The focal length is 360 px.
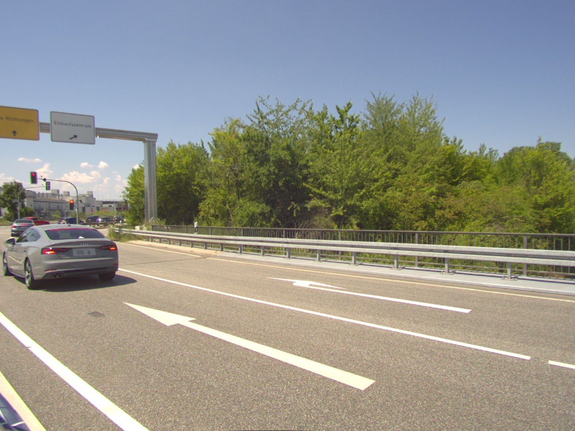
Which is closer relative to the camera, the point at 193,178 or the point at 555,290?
the point at 555,290

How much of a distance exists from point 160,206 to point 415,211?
22.6m

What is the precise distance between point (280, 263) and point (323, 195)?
12.9m

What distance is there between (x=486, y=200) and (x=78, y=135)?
31258mm

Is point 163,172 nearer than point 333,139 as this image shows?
No

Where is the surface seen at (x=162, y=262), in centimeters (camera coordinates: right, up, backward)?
(-427, -155, -1207)

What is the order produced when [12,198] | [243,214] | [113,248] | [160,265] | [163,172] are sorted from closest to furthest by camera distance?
1. [113,248]
2. [160,265]
3. [243,214]
4. [163,172]
5. [12,198]

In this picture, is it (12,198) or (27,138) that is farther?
(12,198)

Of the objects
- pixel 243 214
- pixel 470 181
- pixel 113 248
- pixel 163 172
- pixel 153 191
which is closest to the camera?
pixel 113 248

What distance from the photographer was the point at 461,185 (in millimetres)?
31936

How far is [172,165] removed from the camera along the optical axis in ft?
94.5

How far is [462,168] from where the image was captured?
110ft

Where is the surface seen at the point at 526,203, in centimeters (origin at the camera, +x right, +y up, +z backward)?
(2000, 97, -3092)

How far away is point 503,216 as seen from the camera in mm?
27498

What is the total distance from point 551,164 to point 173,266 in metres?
32.1

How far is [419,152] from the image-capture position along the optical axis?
26.7 m

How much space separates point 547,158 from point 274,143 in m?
23.7

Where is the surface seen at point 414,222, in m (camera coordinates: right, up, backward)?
(8.44, -0.45, -24.32)

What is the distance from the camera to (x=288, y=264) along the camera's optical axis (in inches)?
457

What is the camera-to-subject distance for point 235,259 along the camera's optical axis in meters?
13.2

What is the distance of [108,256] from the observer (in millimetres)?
7044

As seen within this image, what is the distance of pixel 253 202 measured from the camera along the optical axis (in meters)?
22.6

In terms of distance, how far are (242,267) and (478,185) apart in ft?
90.3
